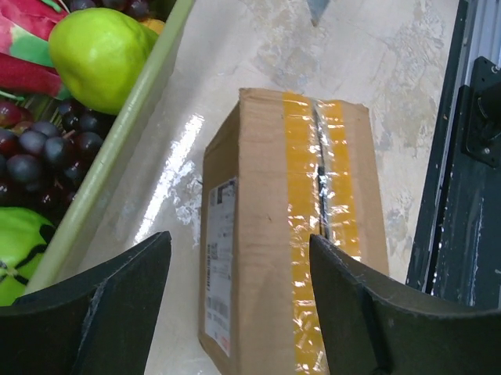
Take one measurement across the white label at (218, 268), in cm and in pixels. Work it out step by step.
True span ≈ 12.2 cm
Endpoints: (216, 342), (222, 184)
Span in pixels = √((222 − 216)² + (342 − 184)²) = 158 px
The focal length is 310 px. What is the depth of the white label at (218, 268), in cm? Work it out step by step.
Distance = focal length × true span ÷ span in pixels = 310 × 12.2 ÷ 158 = 23.9 cm
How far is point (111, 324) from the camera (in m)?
0.087
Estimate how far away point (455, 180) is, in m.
0.455
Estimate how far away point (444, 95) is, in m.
0.496
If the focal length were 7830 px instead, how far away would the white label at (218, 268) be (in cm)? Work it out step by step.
Distance = focal length × true span ÷ span in pixels = 7830 × 12.2 ÷ 158 = 604.6 cm
